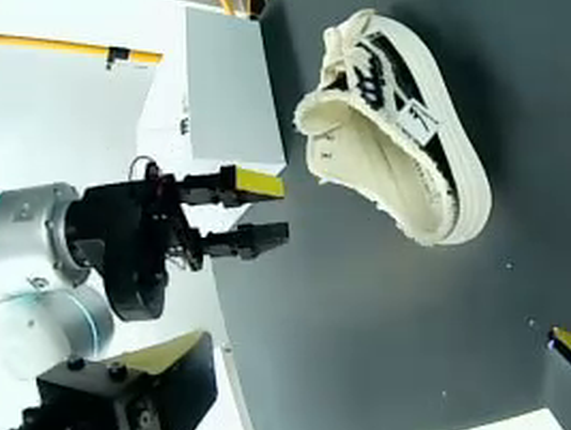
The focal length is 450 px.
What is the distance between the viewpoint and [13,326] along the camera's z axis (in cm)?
36.8

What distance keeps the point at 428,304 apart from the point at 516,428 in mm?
1006

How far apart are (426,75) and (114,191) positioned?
290 mm

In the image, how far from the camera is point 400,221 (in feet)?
1.201

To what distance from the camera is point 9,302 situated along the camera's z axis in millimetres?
377

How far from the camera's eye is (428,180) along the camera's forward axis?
333mm

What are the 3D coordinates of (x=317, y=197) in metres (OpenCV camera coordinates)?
(0.040, -0.022, 0.567)

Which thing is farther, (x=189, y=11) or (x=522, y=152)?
(x=189, y=11)

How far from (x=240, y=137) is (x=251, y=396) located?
464 millimetres

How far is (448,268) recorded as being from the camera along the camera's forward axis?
38.1cm

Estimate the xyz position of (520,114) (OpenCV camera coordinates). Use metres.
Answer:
(0.181, -0.078, 0.311)

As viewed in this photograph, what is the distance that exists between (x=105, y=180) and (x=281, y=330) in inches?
53.47

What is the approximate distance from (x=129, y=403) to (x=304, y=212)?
52.1 centimetres

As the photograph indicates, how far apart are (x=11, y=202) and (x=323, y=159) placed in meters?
0.293

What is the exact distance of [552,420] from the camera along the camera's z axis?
3.209ft

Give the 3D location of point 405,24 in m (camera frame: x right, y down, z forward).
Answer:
(0.119, -0.199, 0.428)

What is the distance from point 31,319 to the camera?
37.9 centimetres

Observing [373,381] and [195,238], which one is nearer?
[195,238]

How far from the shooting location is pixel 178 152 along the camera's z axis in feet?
3.115

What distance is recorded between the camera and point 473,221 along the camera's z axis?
1.092 ft

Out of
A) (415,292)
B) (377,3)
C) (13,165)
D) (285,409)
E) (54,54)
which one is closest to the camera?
(415,292)

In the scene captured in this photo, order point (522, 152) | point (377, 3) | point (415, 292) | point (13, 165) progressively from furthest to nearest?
point (13, 165) > point (377, 3) > point (415, 292) > point (522, 152)
